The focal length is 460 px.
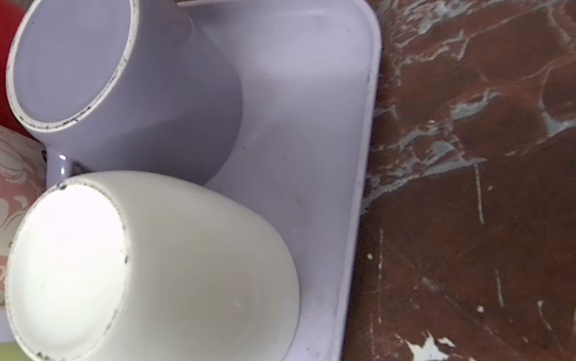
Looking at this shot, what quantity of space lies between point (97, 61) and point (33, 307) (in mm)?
89

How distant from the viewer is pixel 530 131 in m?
0.205

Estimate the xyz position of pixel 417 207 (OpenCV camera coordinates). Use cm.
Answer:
(4.9, 1.0, 20.9)

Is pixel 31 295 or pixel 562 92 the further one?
pixel 562 92

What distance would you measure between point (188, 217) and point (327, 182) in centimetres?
9.8

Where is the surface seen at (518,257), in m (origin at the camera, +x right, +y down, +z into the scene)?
(0.078, 0.026, 0.196)

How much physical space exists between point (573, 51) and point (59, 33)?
7.95 inches

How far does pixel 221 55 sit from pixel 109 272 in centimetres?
13.2

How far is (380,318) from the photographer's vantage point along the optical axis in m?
0.203

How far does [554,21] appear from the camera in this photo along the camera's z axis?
0.696 feet

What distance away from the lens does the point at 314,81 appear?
23.2 centimetres

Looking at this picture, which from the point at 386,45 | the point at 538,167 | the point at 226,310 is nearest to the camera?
the point at 226,310

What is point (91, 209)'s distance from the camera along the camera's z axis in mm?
129

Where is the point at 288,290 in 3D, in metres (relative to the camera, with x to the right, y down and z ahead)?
(-0.002, 0.037, 0.177)

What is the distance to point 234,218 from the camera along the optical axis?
15.2cm

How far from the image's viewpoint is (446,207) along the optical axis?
0.677 feet

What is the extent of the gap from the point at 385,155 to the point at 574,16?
83 millimetres

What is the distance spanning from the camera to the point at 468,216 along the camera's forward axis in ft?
0.668

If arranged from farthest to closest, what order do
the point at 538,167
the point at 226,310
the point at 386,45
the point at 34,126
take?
the point at 386,45
the point at 538,167
the point at 34,126
the point at 226,310

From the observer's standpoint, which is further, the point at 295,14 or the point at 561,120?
the point at 295,14

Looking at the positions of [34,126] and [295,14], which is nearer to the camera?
[34,126]

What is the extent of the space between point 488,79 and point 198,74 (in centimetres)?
11.7

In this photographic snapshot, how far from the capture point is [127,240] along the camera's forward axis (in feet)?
0.397
